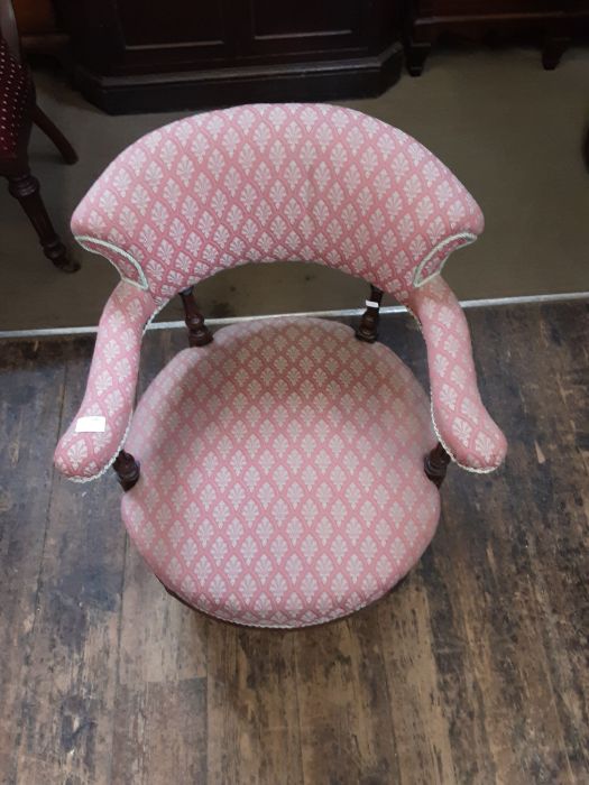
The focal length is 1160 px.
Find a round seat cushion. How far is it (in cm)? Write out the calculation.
Location: (282, 472)
Edges: (149, 562), (416, 382)
Apparent size = sqrt((416 - 149)^2 + (562 - 382)^2) = 322 px
Real size: about 46.0 cm
Distance = focal length * real size / apparent size = 1160 * 46.0 / 322 = 165.7 cm
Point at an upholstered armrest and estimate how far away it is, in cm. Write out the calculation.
Location: (108, 387)
Edges: (81, 479), (135, 286)
Apparent size = sqrt((135 - 81)^2 + (479 - 286)^2) = 200 px
Real size: about 26.5 cm
Distance = focal length * real size / apparent size = 1160 * 26.5 / 200 = 153.7 cm
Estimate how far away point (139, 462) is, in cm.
168.0
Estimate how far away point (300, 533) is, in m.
1.63
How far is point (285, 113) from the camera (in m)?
1.54
